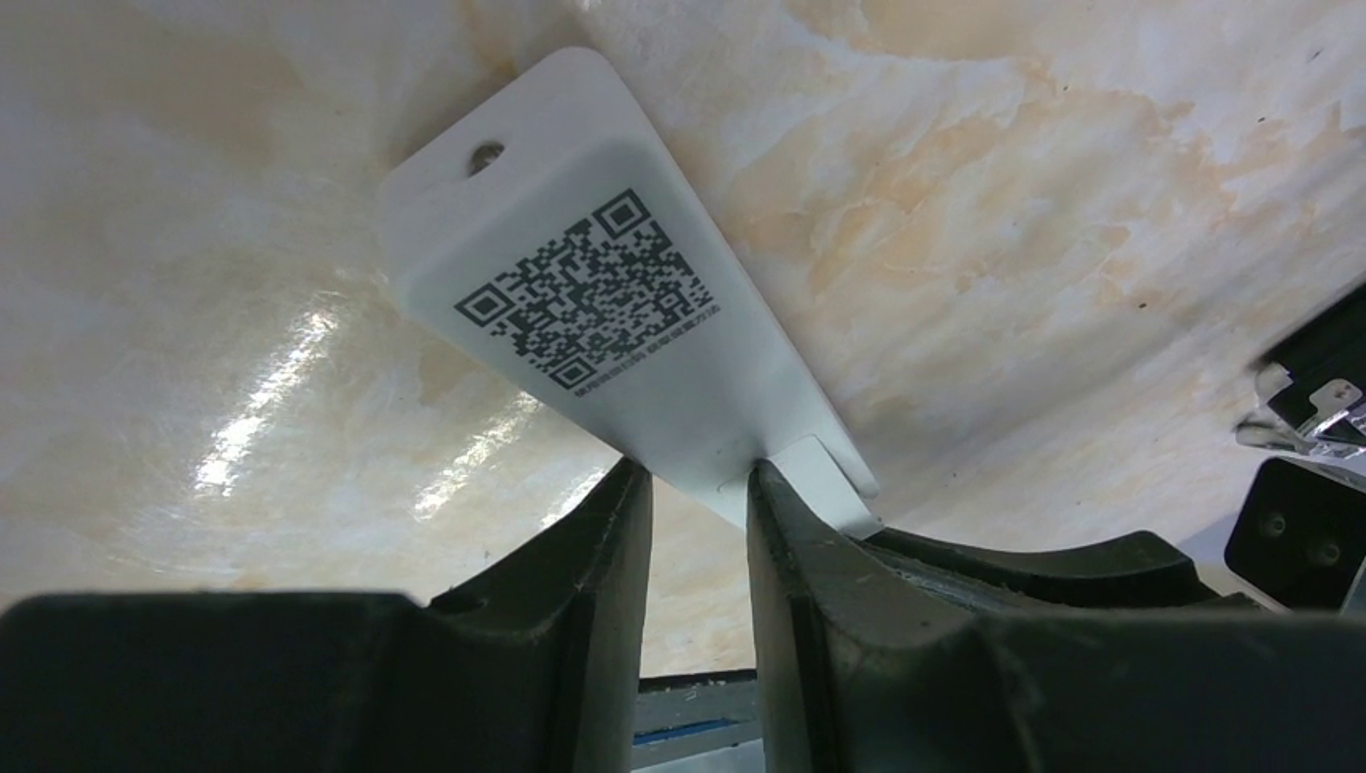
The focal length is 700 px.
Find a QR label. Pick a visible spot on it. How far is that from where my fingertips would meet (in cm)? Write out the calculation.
Where the fingertips would meet: pixel (694, 477), depth ≈ 14.9 cm
QR label: pixel (600, 298), depth ≈ 9.0 cm
Ahead = object depth − fingertip depth = 9.0 − 14.9 = -5.9 cm
Right of the fingertips ≈ -1.2 cm
Down from the fingertips ≈ -3.1 cm
Distance = √(ahead² + right² + down²) = √((-5.9)² + (-1.2)² + (-3.1)²) = 6.8 cm
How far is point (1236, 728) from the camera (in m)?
0.030
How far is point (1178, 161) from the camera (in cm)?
15.9
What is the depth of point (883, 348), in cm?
17.3
